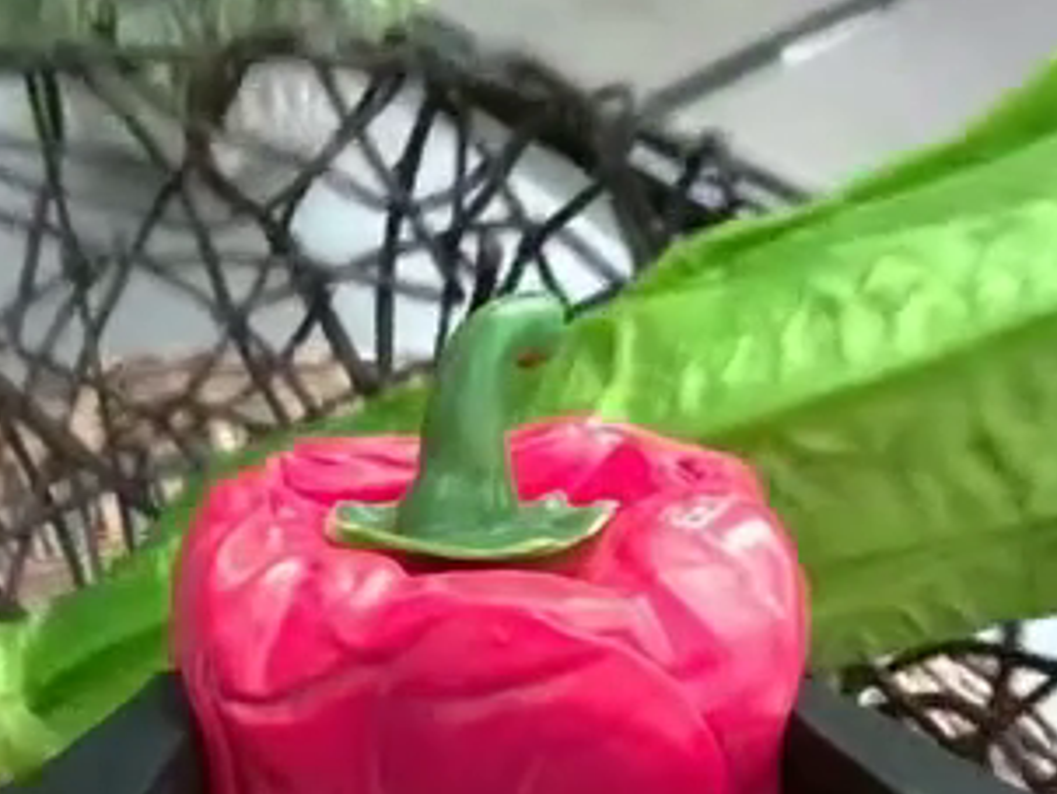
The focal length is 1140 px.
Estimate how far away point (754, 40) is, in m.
2.139
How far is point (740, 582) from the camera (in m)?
0.091
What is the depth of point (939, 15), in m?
2.240
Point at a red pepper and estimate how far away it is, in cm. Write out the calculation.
Pixel: (488, 778)
Endpoints: (204, 732), (778, 732)
Span in pixels = 778 - 204 = 574 px
Real span: about 4.5 cm
Depth = focal length * real span / span in pixels = 1140 * 4.5 / 574 = 8.9 cm
